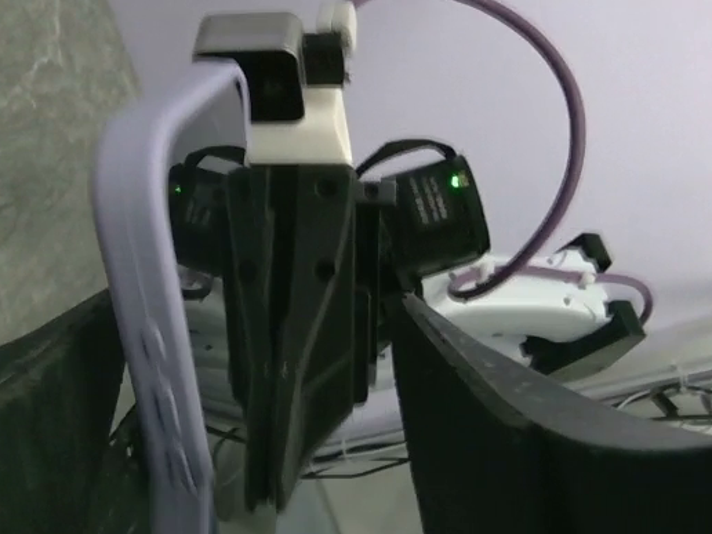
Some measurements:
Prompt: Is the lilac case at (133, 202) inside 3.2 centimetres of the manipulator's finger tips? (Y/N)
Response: N

